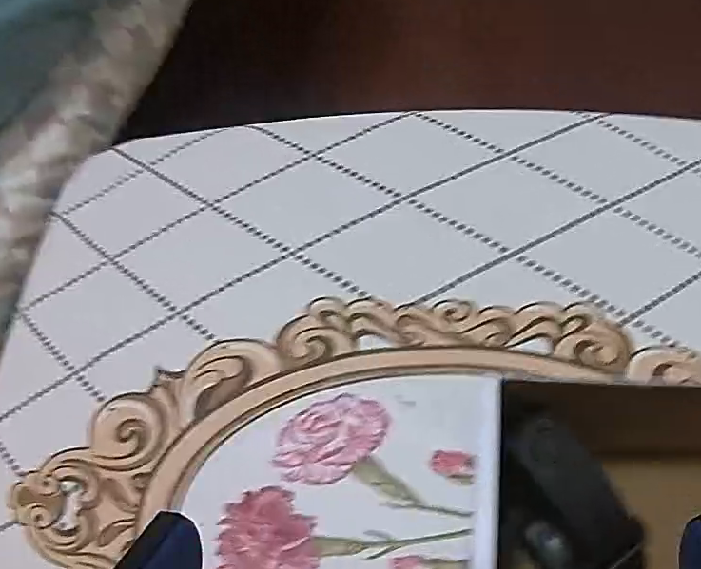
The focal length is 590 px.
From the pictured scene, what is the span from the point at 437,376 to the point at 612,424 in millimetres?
81

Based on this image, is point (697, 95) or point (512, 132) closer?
point (512, 132)

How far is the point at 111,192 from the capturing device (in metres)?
0.333

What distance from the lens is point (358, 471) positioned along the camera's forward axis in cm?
22.2

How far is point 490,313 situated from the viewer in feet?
0.826

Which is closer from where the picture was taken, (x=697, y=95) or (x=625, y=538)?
(x=625, y=538)

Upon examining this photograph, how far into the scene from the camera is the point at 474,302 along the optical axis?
25.6 centimetres

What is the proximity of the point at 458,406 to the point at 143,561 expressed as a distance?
0.165 metres

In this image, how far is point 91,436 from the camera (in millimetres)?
247

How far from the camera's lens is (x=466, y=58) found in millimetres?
1070

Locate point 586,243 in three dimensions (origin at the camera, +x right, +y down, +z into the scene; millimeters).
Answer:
(113, -21, 266)

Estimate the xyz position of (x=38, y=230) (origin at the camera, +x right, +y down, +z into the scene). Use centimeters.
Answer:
(-21.5, -4.1, 35.9)

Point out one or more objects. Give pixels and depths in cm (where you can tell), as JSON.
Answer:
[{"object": "table", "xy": [433, 215], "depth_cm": 28.7}, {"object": "black band", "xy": [571, 509]}]

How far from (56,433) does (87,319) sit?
6.2cm

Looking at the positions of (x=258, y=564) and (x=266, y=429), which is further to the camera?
(x=266, y=429)

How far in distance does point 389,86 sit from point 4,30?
2.639ft

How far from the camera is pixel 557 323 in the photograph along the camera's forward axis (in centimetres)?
24.5

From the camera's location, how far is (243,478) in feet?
0.744
